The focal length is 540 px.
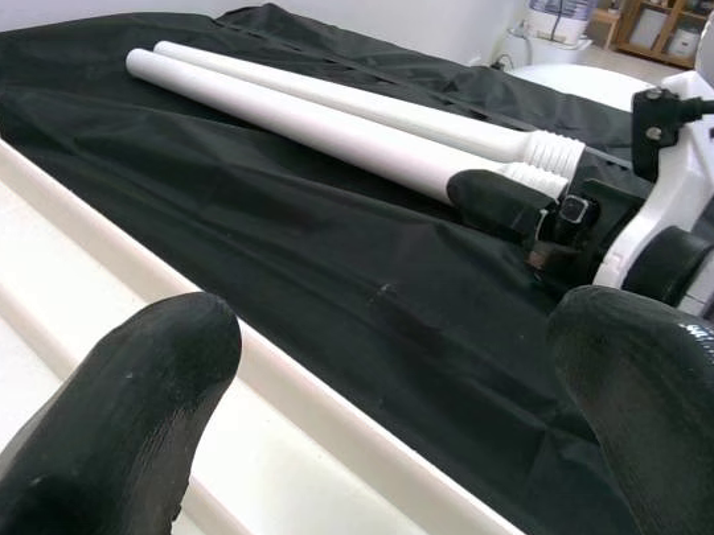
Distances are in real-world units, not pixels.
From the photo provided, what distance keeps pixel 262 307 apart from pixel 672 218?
0.622 feet

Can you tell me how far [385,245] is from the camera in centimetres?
28.0

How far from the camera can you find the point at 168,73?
1.356 feet

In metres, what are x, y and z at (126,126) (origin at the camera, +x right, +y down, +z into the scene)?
(-0.142, -0.087, 0.330)

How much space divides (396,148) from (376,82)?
0.183 m

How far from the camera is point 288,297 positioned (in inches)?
9.62

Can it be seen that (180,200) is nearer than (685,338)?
No

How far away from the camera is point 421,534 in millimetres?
158

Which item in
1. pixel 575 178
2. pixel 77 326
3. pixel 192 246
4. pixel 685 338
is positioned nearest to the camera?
pixel 685 338

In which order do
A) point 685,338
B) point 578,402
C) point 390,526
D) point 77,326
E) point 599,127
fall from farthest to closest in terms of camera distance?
point 599,127 → point 77,326 → point 390,526 → point 578,402 → point 685,338

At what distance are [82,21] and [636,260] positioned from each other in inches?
18.37

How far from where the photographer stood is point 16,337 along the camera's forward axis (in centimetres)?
19.5

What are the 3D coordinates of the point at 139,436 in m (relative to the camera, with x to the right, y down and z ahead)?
(-0.026, 0.020, 0.063)

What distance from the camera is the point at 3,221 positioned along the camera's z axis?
24.1cm

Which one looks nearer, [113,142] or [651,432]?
[651,432]

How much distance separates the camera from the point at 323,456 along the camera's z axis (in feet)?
0.569

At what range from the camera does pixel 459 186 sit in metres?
0.324

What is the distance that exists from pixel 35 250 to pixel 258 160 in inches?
5.68

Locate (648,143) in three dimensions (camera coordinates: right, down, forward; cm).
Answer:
(13.3, -5.7, 24.8)

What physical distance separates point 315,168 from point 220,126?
0.070m

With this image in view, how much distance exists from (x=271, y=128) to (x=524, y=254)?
203 mm

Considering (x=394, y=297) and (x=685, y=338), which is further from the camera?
(x=394, y=297)

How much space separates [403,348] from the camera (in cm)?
23.0
